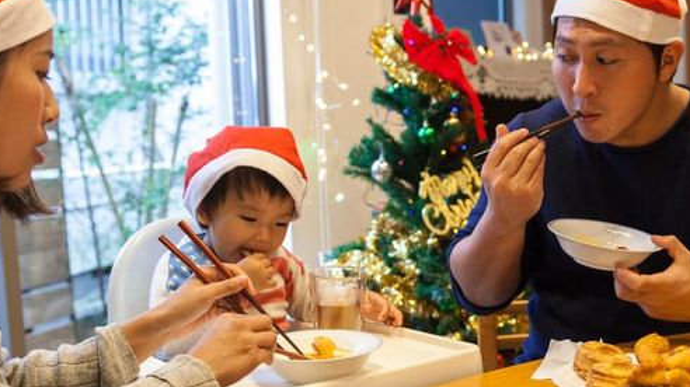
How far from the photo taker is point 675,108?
1.94m

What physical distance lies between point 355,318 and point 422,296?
56.7 inches

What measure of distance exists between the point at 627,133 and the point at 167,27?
7.17ft

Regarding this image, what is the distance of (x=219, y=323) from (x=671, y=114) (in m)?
1.09

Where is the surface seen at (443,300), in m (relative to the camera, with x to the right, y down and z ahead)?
(0.33, 0.36, 3.12)

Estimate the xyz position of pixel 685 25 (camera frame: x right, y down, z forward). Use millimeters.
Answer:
(1875, -925, 5109)

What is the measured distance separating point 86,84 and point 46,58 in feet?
7.04

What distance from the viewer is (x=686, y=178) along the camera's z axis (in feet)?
6.15

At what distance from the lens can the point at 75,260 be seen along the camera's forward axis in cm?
338

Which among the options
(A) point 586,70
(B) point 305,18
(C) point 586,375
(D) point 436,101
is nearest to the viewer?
(C) point 586,375

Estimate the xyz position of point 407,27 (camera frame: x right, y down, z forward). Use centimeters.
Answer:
(21, -54, 308)

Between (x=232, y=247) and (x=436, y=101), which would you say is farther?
(x=436, y=101)

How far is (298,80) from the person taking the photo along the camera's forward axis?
3.73m

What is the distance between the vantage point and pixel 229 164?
2112 millimetres

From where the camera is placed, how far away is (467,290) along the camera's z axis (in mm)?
1919

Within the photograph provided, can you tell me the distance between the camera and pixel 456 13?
5163 millimetres

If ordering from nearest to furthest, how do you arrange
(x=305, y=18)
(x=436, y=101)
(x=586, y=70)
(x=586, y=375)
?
(x=586, y=375) < (x=586, y=70) < (x=436, y=101) < (x=305, y=18)

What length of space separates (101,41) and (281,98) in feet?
2.30

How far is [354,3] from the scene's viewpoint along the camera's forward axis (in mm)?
3812

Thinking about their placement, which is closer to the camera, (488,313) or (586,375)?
(586,375)

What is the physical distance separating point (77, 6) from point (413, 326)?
1601 mm

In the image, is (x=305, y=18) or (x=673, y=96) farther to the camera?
(x=305, y=18)

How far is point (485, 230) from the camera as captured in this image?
181 cm
